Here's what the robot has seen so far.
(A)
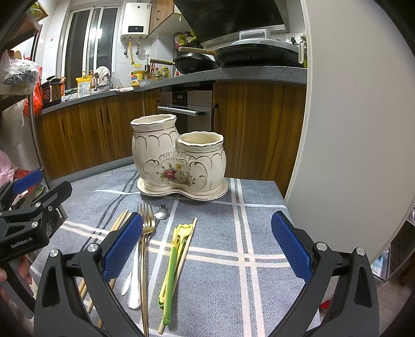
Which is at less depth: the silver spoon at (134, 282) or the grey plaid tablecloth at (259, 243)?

silver spoon

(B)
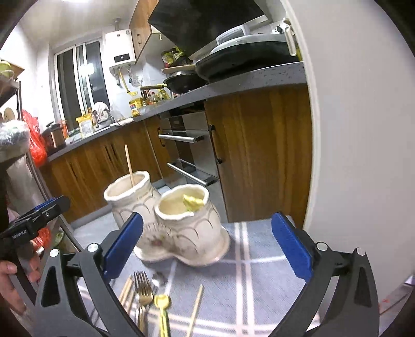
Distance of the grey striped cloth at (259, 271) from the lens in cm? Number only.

19.7

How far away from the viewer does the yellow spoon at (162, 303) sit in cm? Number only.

17.1

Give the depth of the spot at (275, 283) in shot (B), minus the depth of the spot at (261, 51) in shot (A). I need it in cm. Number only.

-18.6

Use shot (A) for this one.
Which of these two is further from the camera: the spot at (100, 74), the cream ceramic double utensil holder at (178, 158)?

spot at (100, 74)

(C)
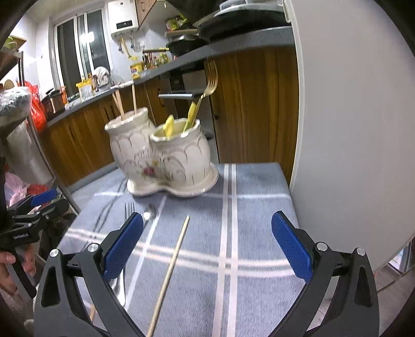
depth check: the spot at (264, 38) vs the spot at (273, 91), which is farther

spot at (273, 91)

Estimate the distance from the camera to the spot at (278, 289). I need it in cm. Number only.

12.5

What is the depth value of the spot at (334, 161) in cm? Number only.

17.8

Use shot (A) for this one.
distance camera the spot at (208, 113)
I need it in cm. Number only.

66.6

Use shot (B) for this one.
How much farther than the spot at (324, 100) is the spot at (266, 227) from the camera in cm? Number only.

13.1

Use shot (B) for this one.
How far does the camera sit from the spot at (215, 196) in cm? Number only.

78.7

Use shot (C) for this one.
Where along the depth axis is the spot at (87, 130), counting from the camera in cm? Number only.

115.3

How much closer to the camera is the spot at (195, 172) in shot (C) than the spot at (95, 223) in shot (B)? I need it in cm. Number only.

99.9

